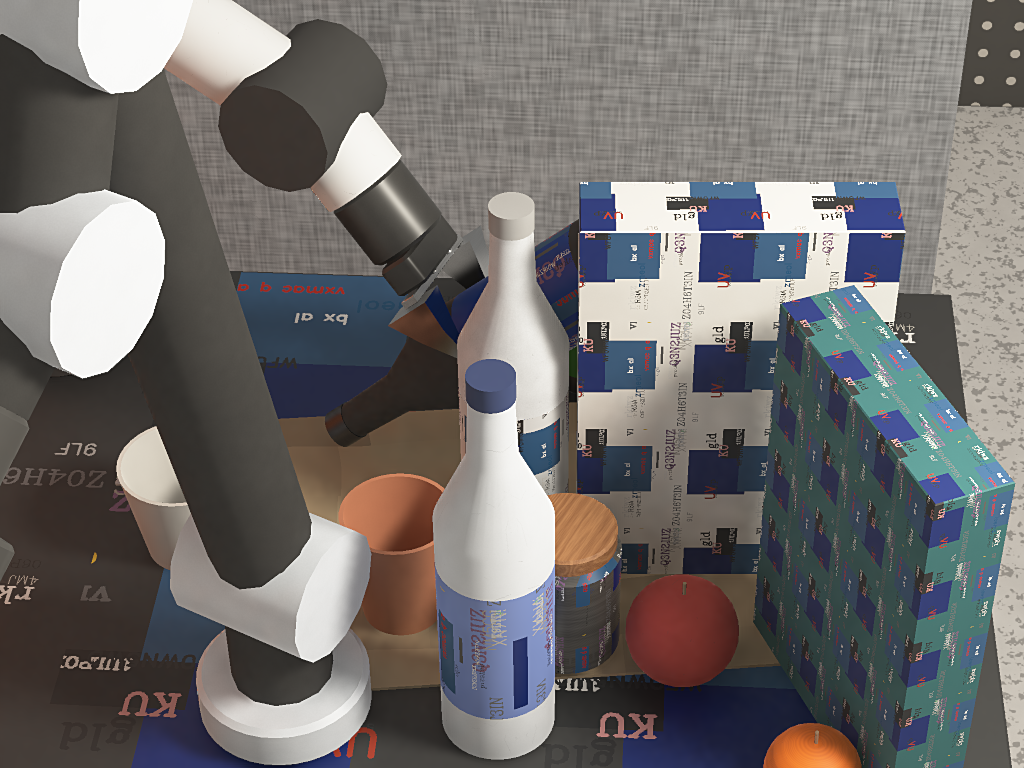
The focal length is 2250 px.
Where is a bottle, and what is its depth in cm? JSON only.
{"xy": [495, 582], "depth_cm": 137.6}
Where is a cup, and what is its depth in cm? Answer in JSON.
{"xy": [396, 528], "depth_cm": 158.4}
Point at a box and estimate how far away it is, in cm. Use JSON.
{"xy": [704, 346], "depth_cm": 147.4}
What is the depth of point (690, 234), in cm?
141.4
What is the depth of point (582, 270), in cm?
143.4
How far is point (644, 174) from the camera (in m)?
2.007
